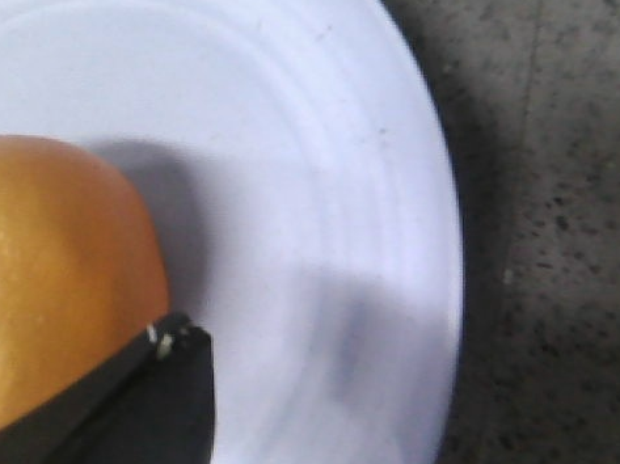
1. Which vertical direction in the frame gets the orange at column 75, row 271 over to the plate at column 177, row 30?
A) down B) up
B) up
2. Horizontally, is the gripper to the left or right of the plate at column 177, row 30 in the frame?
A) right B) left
A) right
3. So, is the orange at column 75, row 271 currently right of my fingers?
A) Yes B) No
B) No
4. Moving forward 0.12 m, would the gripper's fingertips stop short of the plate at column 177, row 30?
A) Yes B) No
B) No
